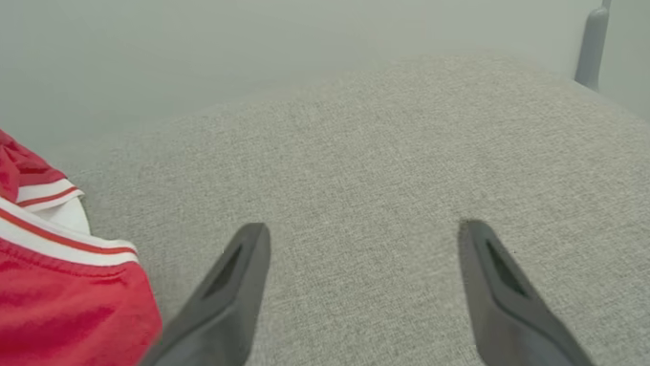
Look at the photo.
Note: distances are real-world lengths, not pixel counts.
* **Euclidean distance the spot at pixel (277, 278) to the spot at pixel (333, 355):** 2.0 inches
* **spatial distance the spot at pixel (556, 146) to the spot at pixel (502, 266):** 9.2 inches
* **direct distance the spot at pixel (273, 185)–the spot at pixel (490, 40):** 24.2 inches
